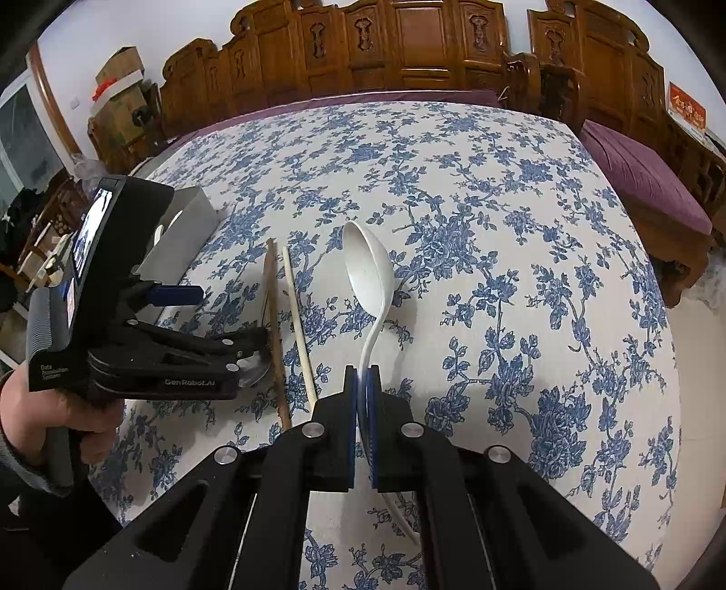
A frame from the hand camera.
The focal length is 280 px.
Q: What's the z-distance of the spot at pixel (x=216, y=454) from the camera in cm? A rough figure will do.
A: approximately 7 cm
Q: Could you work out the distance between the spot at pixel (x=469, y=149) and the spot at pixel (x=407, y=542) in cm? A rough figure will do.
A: approximately 43 cm
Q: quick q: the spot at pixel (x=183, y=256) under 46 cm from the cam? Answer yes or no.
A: yes
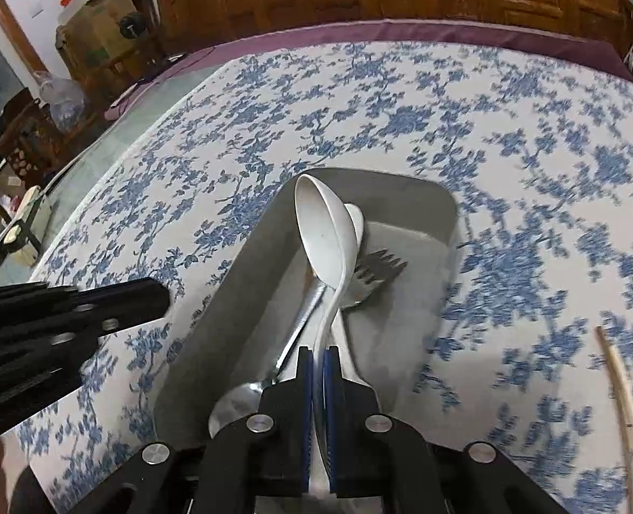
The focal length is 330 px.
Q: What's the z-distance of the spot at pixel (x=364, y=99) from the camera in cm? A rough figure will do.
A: approximately 38 cm
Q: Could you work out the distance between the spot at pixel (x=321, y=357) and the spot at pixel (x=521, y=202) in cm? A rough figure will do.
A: approximately 22 cm
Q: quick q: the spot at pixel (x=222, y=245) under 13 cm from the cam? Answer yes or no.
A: no
